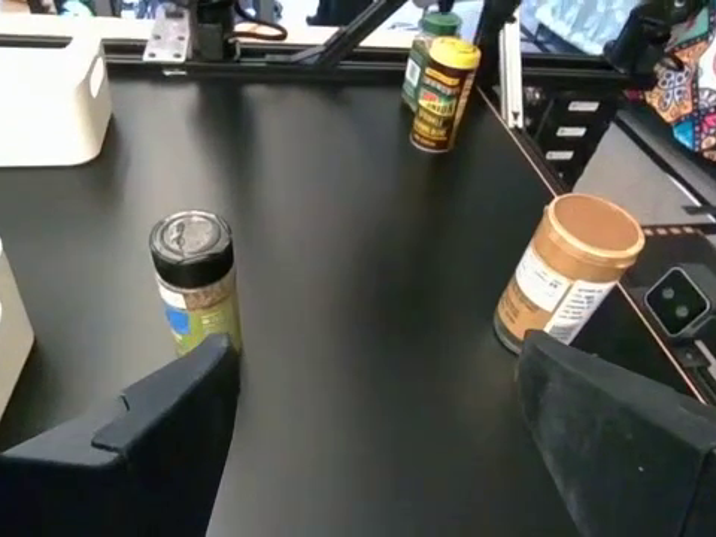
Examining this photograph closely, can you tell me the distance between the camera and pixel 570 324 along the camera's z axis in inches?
13.00

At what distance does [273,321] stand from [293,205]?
0.454 ft

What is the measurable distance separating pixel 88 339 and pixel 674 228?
2.200m

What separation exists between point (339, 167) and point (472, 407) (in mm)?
282

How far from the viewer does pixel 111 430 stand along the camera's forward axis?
6.1 cm

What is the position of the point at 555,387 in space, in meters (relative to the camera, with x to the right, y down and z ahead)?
(0.036, 0.022, 0.090)

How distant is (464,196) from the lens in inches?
19.61

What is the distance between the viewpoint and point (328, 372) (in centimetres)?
33.3

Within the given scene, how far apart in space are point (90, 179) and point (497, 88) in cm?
52.4

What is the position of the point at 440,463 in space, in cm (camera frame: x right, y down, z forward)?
(5.1, 12.0, 29.9)

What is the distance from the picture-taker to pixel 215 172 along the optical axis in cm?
47.4

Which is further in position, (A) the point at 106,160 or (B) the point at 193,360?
(A) the point at 106,160

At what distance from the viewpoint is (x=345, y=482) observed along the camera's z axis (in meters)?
0.283

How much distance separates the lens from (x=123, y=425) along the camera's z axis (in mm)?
63

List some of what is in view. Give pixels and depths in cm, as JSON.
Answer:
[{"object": "dark-grey-topped jar", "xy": [194, 276], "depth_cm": 25.2}, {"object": "tan-topped jar", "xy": [569, 269], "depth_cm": 30.1}]

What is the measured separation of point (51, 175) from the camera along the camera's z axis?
43.9cm

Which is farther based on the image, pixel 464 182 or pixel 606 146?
pixel 606 146

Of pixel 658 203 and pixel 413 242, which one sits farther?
pixel 658 203
